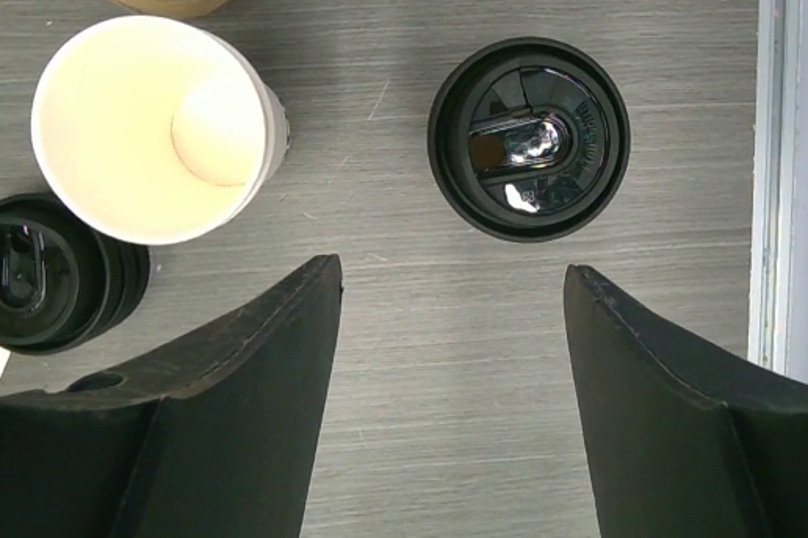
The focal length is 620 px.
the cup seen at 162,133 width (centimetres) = 9
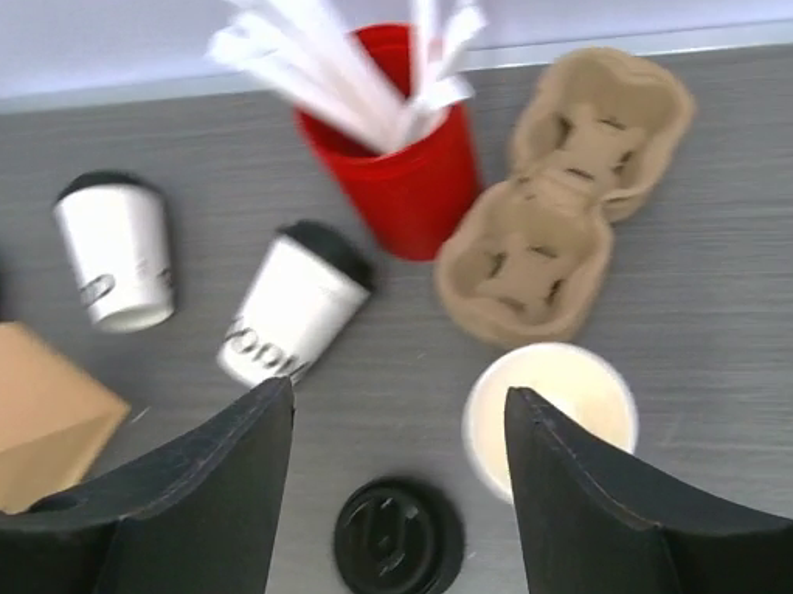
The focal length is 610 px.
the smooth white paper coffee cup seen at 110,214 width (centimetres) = 8
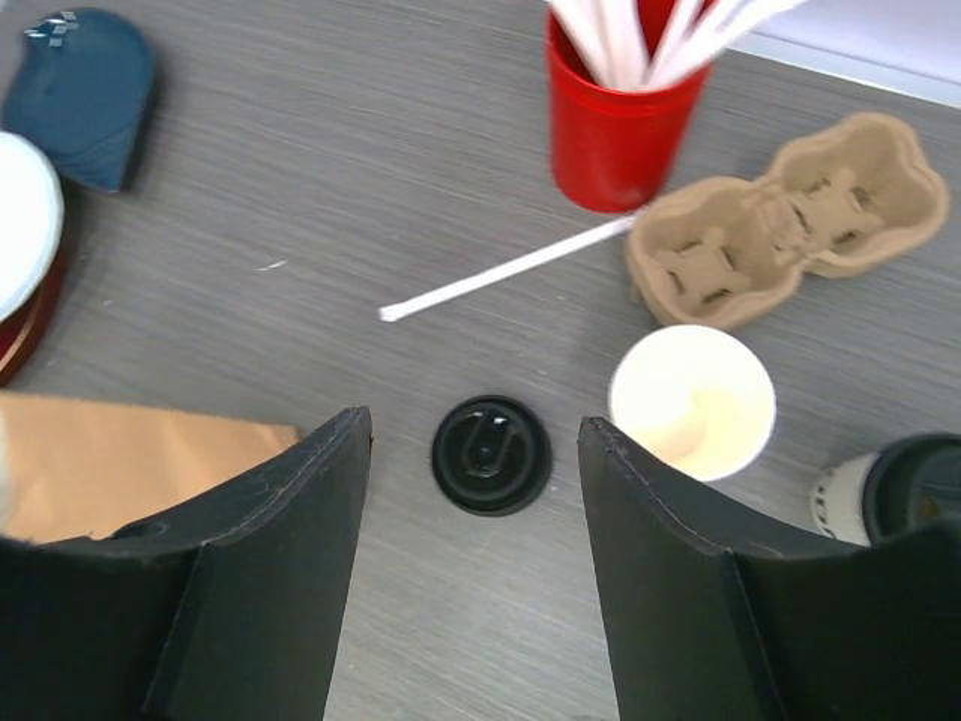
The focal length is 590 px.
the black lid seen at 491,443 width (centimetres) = 9
